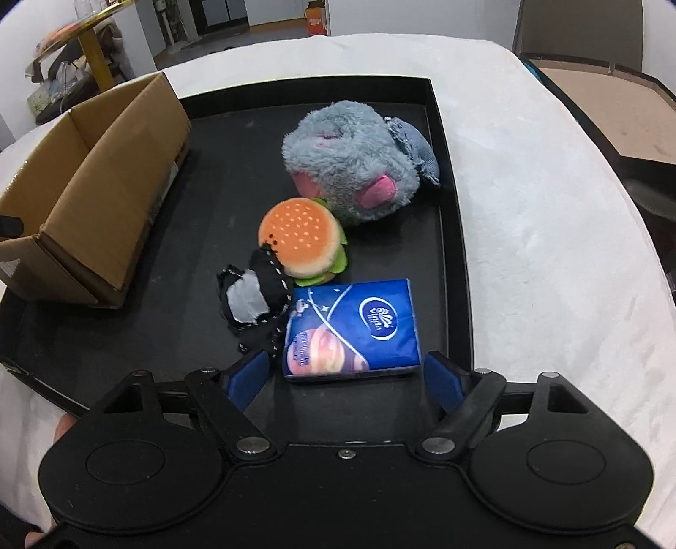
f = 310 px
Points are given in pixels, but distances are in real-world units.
Can you estimate how far point (x=456, y=230) is from point (x=147, y=216)? Tell me briefly.
=> About 219 millimetres, straight-line.
For my depth test, please say which of point (x=456, y=230) and point (x=270, y=75) is the farther object. Tell me briefly.
=> That would be point (x=270, y=75).
point (x=524, y=396) or point (x=272, y=204) nearer to camera
Tell me briefly.
=> It looks like point (x=524, y=396) is nearer.
How far does the camera sit from point (x=448, y=20)? Tell me briefly.
=> Roughly 1010 millimetres.
